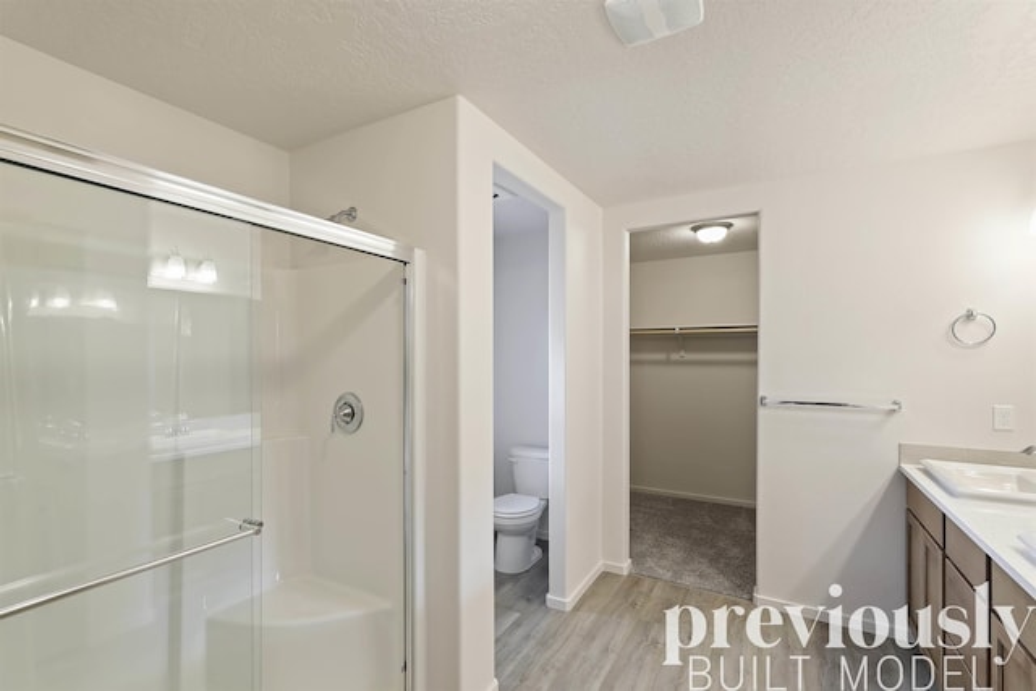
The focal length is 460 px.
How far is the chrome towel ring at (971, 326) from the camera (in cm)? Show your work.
Endpoints: (947, 328), (997, 328)
Actual size ≈ 23.2 cm
Apparent size = 997 - 947 = 50 px
Distance = focal length · actual size / apparent size = 460 · 23.2 / 50 = 213.4 cm
